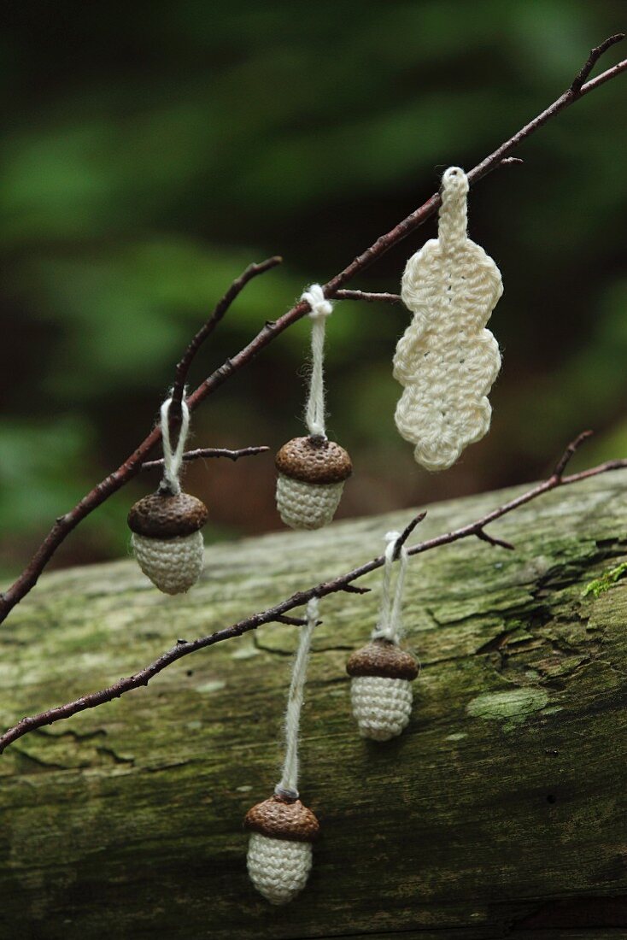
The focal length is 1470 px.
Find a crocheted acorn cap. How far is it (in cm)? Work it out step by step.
Pixel: (167, 515)
Edges: (129, 518), (208, 514)
Size in the image = √((208 - 129)² + (518 - 514)²) = 79 px
Physical size ≈ 2.0 cm
Distance = focal length · physical size / size in the image = 1470 · 2.0 / 79 = 37.2 cm
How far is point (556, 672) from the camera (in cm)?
41.0
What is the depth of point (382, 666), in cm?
40.3
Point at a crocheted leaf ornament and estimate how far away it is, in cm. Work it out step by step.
Pixel: (448, 336)
Edges: (439, 468), (456, 167)
Size in the image = √((456 - 439)² + (468 - 167)²) = 301 px
Physical size ≈ 7.8 cm
Distance = focal length · physical size / size in the image = 1470 · 7.8 / 301 = 38.1 cm
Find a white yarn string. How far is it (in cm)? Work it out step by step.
Pixel: (295, 706)
Edges: (286, 795), (314, 597)
Size in the image = √((314 - 286)² + (795 - 597)²) = 200 px
Physical size ≈ 5.5 cm
Distance = focal length · physical size / size in the image = 1470 · 5.5 / 200 = 40.4 cm
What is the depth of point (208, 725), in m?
0.440
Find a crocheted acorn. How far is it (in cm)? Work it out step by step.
Pixel: (280, 847)
Edges: (278, 903), (282, 796)
Size in the image = √((282 - 278)² + (903 - 796)²) = 107 px
Physical size ≈ 2.9 cm
Distance = focal length · physical size / size in the image = 1470 · 2.9 / 107 = 39.8 cm
